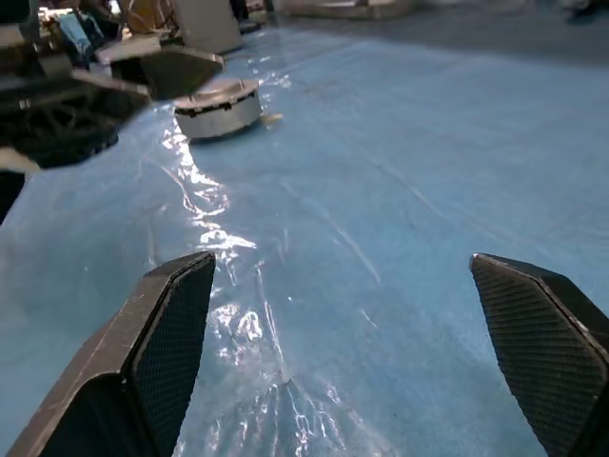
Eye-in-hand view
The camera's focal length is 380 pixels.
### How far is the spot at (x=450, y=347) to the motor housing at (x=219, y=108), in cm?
Approximately 31.3 cm

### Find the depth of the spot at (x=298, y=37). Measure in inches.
Approximately 32.5 in

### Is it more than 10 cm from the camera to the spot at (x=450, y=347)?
Yep

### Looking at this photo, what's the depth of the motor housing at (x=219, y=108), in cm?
Approximately 37.1 cm

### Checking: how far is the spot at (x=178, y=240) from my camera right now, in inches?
Approximately 9.8 in

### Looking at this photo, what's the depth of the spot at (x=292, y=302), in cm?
Approximately 18.1 cm

